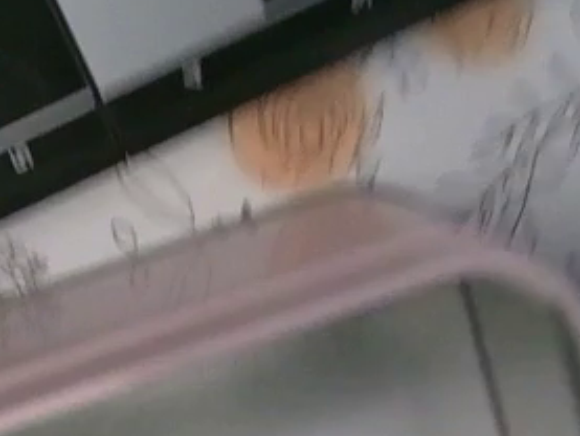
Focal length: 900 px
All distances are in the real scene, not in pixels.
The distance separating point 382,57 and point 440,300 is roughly 4.9 cm.
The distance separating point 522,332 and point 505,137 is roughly 3.9 cm.
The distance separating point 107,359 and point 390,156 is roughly 7.7 cm.
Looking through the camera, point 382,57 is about 18.0 cm away.
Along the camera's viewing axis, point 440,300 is 18.9 cm out.
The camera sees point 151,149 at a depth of 16.0 cm.
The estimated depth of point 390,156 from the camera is 18.5 cm.
